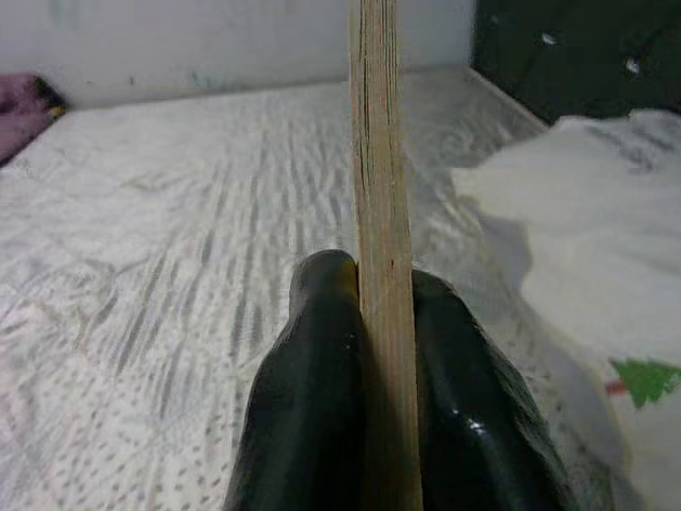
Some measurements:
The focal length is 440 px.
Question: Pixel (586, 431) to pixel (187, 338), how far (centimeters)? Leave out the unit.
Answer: 45.6

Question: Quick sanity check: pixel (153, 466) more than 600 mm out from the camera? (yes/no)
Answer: no

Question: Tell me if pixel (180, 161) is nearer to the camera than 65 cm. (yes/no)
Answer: no

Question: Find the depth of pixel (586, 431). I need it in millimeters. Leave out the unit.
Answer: 397

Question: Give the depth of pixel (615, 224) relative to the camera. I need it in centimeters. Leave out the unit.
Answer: 43.8

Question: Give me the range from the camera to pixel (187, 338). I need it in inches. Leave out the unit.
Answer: 22.3

